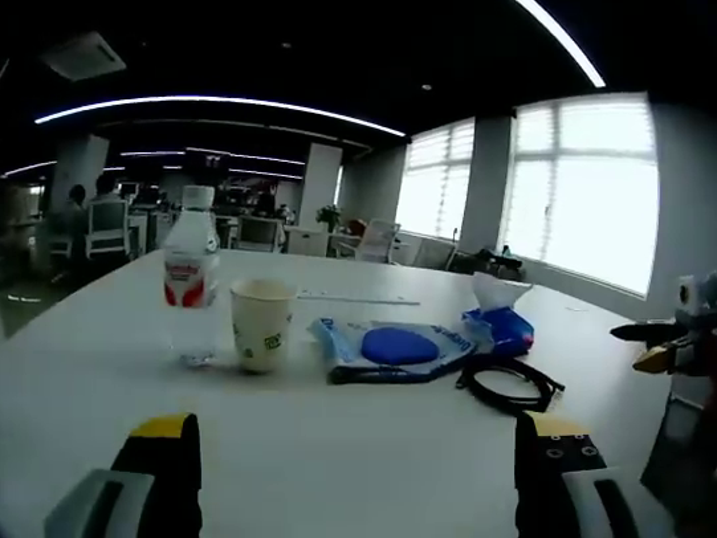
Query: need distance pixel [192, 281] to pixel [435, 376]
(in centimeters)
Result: Somewhere around 28.5cm.
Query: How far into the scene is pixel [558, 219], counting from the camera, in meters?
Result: Approximately 2.107m.
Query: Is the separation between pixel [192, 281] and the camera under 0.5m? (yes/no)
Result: yes
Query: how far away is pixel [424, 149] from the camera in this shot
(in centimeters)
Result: 434.5cm from the camera.
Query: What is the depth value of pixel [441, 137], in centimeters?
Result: Looks like 392.8cm.
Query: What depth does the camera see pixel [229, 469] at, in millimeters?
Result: 131mm.
